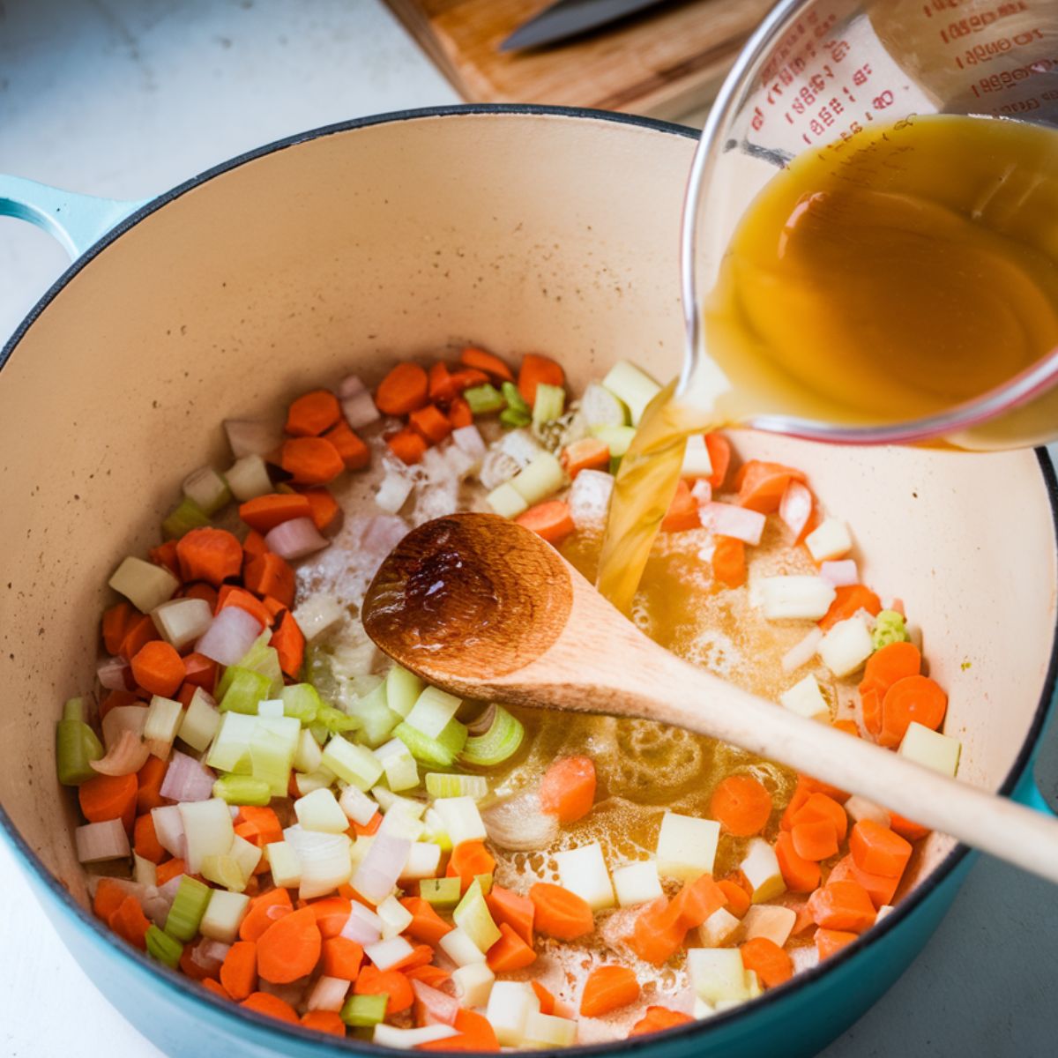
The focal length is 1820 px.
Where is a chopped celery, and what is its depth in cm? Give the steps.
Pixel: (75, 746)
Edge pixels: (73, 698), (78, 785)
Span in pixels = √((78 − 73)² + (785 − 698)²) = 87 px
True span ≈ 2.1 cm
Depth = focal length × true span / span in pixels = 1820 × 2.1 / 87 = 43.9 cm
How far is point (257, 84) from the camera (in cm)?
57.2
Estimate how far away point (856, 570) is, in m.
0.48
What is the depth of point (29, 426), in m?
0.43
